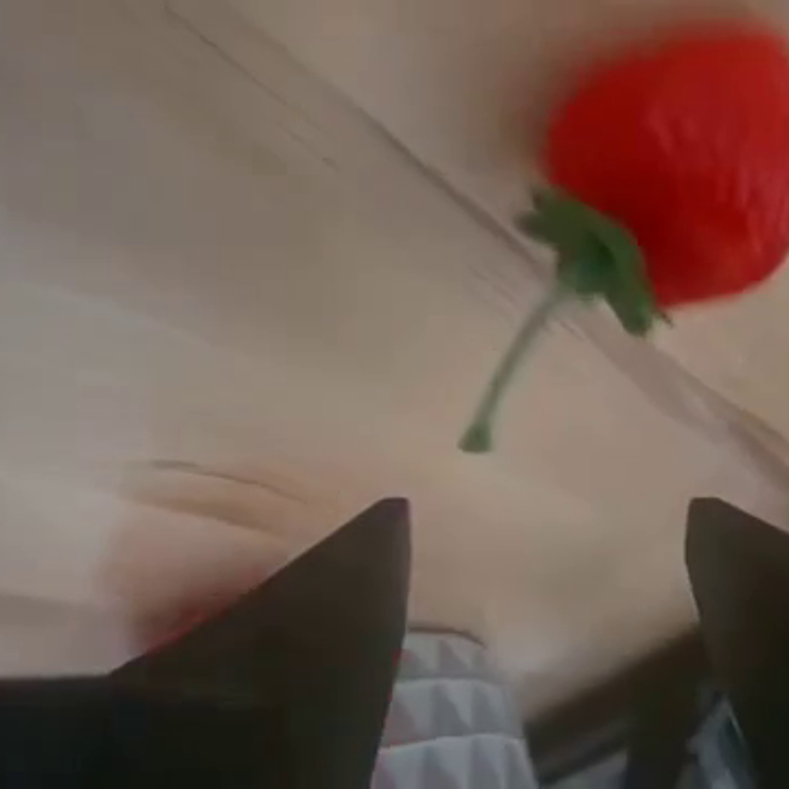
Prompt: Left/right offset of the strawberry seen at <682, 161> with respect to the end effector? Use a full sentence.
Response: The lateral shift required before the jaws line up with the strawberry seen at <682, 161> is 0.5 inches to the right.

